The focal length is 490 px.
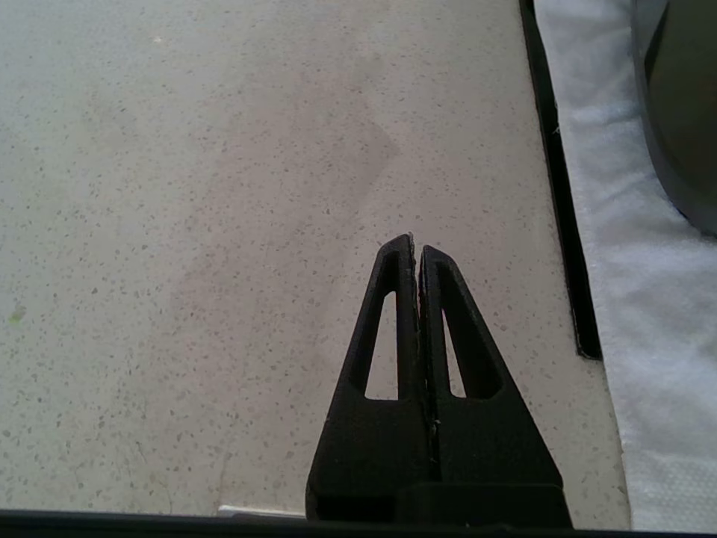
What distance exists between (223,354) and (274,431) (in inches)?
2.28

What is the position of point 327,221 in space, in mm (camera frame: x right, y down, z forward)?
(-22, -34, 354)

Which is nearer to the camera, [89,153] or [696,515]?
[696,515]

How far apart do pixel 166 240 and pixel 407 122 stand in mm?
216

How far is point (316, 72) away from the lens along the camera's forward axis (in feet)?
1.46

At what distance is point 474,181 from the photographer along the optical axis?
0.38 m

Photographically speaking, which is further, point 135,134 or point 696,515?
point 135,134

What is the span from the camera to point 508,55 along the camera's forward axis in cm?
46.4

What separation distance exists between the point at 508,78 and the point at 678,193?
7.71 inches

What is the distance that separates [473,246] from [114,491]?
10.51 inches

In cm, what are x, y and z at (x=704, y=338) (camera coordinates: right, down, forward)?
(21.9, 4.4, 30.1)

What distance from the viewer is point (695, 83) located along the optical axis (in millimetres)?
276

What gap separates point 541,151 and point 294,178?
0.20m

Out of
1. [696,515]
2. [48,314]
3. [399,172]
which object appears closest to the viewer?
[696,515]

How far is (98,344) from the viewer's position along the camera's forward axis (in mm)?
301

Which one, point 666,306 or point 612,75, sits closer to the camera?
point 666,306

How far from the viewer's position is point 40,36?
46.0 cm

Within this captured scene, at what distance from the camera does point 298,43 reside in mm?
467

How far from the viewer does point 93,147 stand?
38.6 centimetres

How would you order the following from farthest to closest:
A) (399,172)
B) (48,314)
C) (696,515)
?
1. (399,172)
2. (48,314)
3. (696,515)

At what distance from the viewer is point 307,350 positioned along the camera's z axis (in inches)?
11.85

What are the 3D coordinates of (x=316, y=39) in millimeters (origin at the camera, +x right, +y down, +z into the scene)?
(-40, -222, 472)

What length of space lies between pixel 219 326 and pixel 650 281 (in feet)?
0.94
